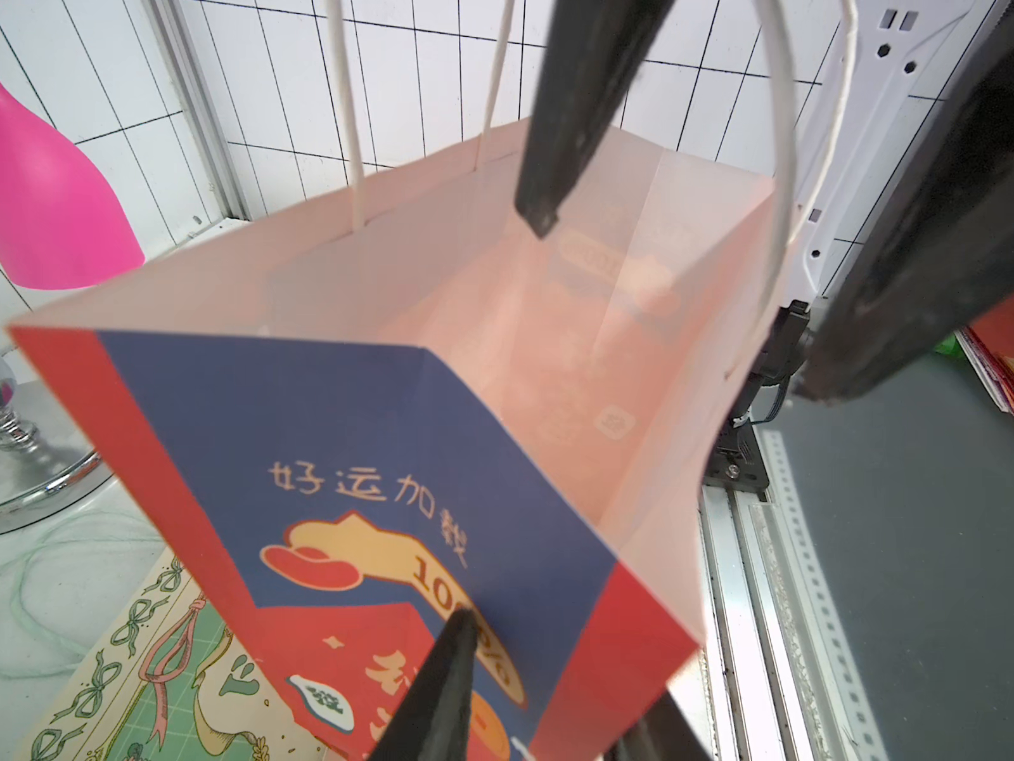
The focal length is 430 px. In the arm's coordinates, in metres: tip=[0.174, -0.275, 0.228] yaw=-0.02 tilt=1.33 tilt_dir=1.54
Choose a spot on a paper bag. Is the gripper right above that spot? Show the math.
Paper bag: pixel (404, 418)
Where the gripper would land: (521, 624)
Offset right in the image ≈ -0.025 m
Offset up in the image ≈ 0.018 m
Image right, in the arm's axes = (cos(yaw), sin(yaw)) = (cos(-0.02), sin(-0.02)) = (1.000, -0.020)
Image up, in the arm's axes = (-sin(yaw), cos(yaw)) = (0.020, 1.000)
Move = offset right × image right + offset up × image up = -0.025 × (1.000, -0.020) + 0.018 × (0.020, 1.000) = (-0.025, 0.018) m
Target = tip + move = (0.174, -0.275) + (-0.025, 0.018) = (0.149, -0.257) m
Length of the move = √((-0.025)² + 0.018²) = 0.031 m
Lined up (within 0.02 m)? 0.031 ≥ 0.02, so no
